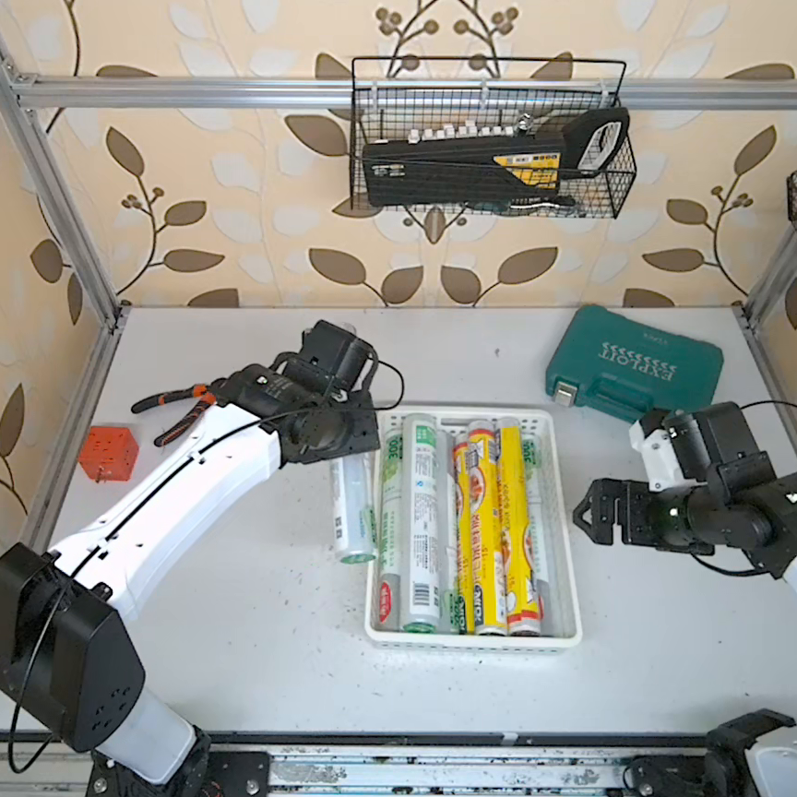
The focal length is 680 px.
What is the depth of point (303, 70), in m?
0.927
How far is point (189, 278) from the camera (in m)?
1.209
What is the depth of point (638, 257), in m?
1.183
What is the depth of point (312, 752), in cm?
78.4
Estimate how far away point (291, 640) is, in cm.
86.7
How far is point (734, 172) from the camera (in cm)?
105.0
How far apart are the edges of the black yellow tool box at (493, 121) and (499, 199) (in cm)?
9.5
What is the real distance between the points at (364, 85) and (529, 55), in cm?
22.3
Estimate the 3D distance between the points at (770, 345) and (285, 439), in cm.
104.6
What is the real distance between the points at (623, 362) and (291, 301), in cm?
59.6
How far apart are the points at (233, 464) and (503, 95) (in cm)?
66.3
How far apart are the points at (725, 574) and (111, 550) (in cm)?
55.7
